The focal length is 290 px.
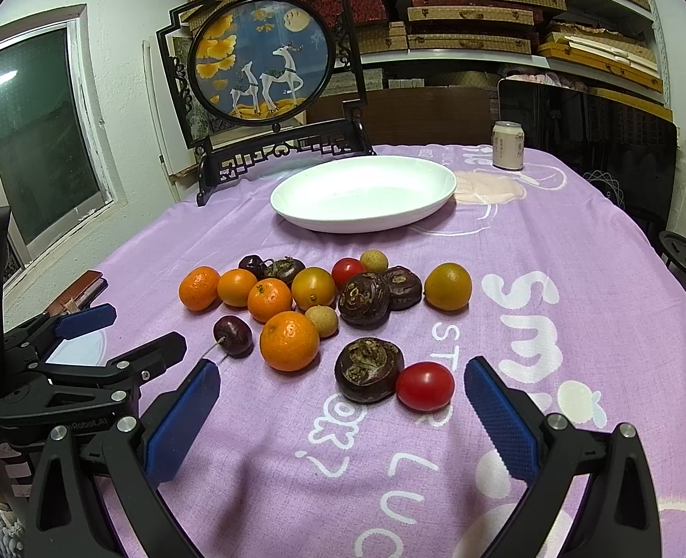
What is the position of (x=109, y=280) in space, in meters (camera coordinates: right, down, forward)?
(-0.373, 0.004, 0.361)

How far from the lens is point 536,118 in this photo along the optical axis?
83.2cm

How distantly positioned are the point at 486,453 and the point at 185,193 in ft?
5.58

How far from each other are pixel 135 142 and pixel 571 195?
1.64 m

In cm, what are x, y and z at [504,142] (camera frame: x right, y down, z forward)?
(30.1, -25.2, 44.3)

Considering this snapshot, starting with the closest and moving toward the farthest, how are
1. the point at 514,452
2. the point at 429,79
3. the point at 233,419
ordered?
the point at 514,452 → the point at 233,419 → the point at 429,79

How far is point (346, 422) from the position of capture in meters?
0.16

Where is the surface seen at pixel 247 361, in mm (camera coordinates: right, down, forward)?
(-72, 62, 207)

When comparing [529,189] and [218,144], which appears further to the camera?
[218,144]

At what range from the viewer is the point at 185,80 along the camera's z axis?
0.45 metres

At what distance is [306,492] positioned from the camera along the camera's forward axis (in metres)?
0.12

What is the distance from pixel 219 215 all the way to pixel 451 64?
3.861 ft

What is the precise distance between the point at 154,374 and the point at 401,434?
137mm

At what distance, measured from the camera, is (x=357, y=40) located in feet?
1.51

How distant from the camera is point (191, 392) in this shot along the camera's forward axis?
0.08 metres

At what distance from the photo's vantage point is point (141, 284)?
330mm

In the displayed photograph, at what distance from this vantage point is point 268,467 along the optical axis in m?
0.14

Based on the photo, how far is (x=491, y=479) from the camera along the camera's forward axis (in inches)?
4.40

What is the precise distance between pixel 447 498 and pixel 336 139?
64.9cm

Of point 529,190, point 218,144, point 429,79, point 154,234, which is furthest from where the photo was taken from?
point 218,144

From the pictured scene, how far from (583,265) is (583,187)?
0.26 meters

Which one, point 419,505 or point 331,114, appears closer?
point 419,505
